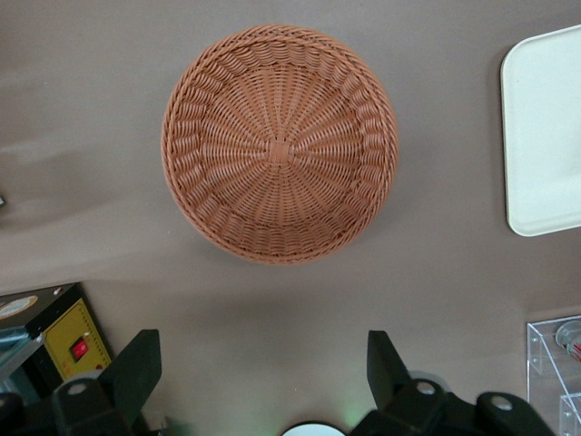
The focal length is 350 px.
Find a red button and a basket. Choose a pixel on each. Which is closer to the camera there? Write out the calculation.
Red button: at (79, 349), depth: about 53.4 cm
Basket: at (279, 136), depth: about 46.8 cm
Comparison: 46.8 < 53.4
Closer: basket
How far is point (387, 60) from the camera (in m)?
0.445
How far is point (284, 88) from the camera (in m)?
0.449
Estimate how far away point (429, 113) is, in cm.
46.5
